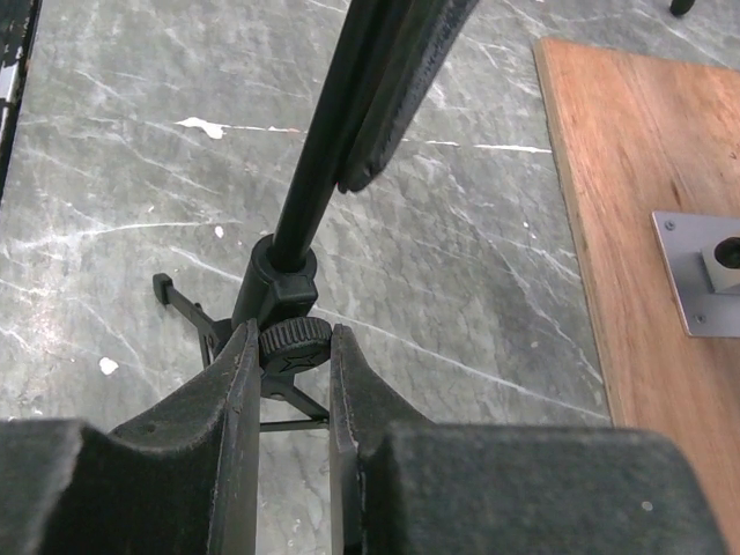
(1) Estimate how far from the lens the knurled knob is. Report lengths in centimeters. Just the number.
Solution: 13
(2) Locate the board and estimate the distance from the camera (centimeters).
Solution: column 628, row 174, 40 cm
